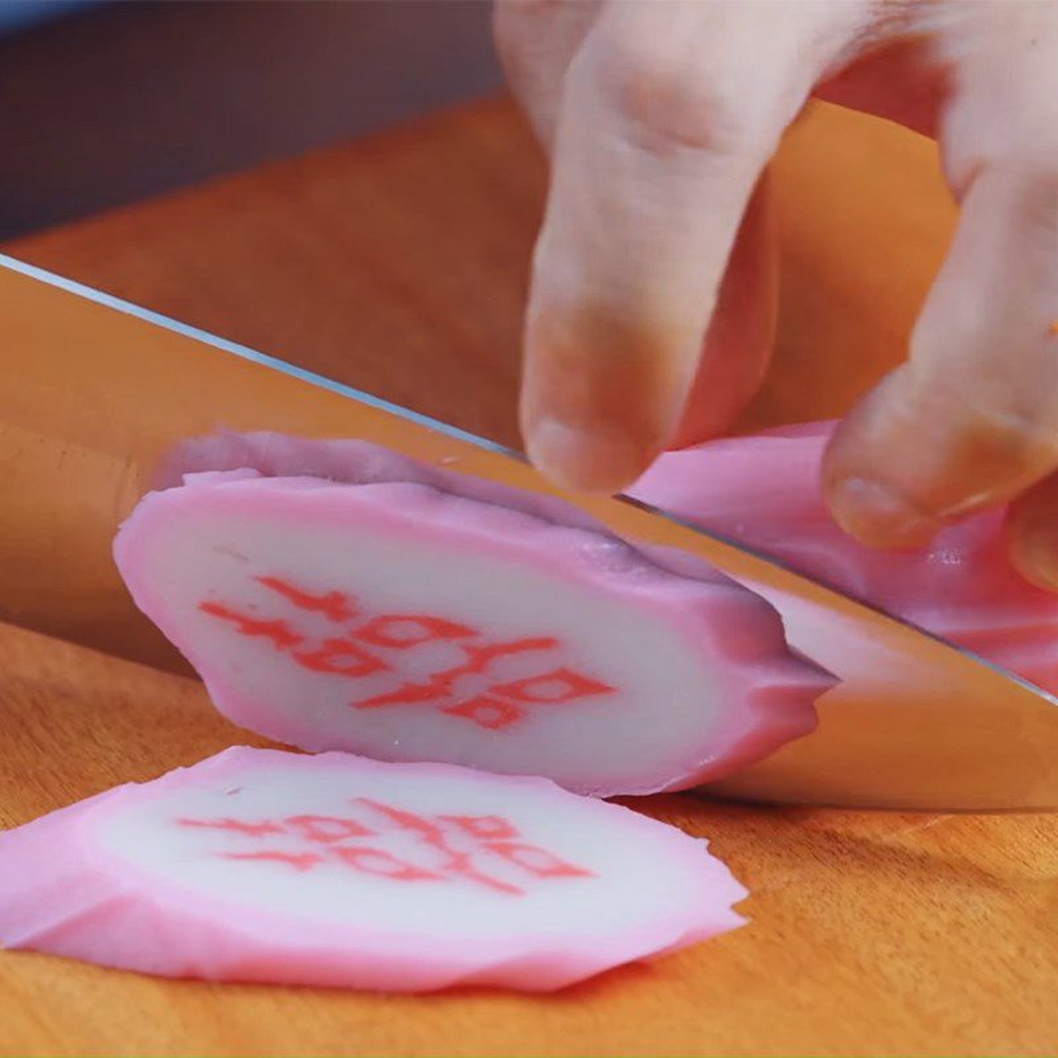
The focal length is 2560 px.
Range to pixel column 520, row 663 (millimetres)?
Answer:
250 mm
Range to the kamaboko slice at column 459, row 635 (millimetres)?
Answer:
250 mm
Range to pixel column 99, row 323 (millimetres)?
Answer:
240 mm
